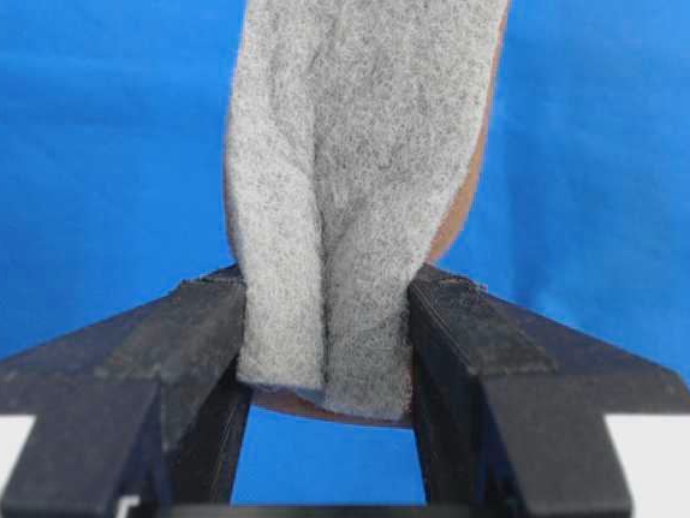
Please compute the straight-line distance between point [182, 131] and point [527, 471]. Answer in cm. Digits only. 25.3
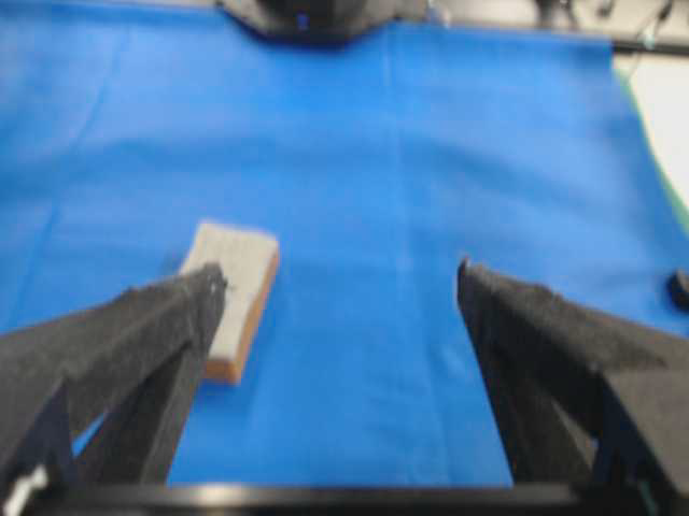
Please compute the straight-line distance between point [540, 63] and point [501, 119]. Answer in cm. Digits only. 12.8
